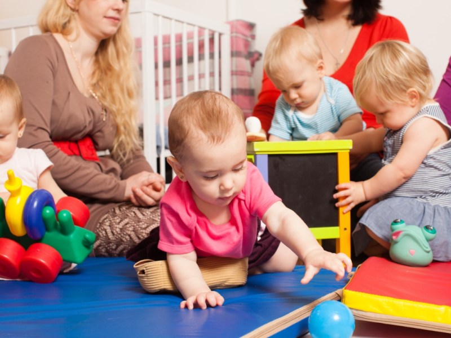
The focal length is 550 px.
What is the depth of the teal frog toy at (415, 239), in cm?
135.3
